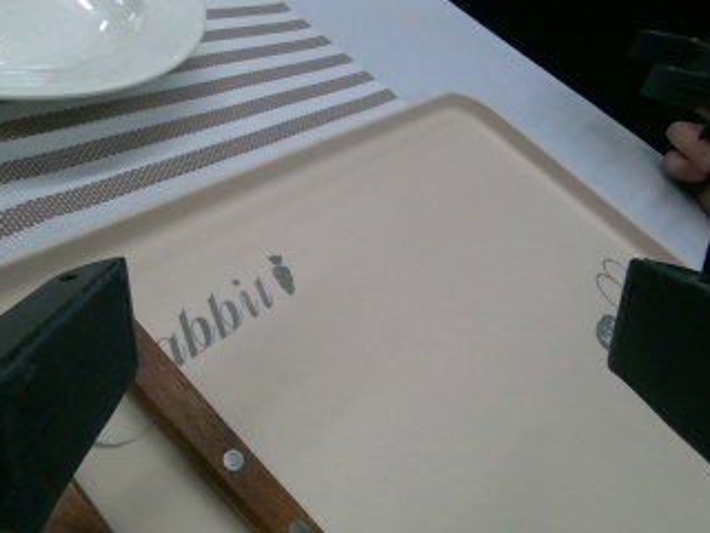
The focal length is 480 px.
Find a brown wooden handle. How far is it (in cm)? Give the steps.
Position in the image: (178, 409)
Edges: (191, 460), (229, 426)
Size in pixels = √((229 − 191)² + (460 − 426)²) = 51 px
Real size ≈ 1.4 cm
Distance from the camera = focal length × real size / size in pixels = 480 × 1.4 / 51 = 13.2 cm
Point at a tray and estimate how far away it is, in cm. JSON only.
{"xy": [396, 267], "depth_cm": 23.3}
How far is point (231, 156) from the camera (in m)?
0.24
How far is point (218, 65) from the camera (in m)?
0.29
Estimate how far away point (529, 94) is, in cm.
46.4
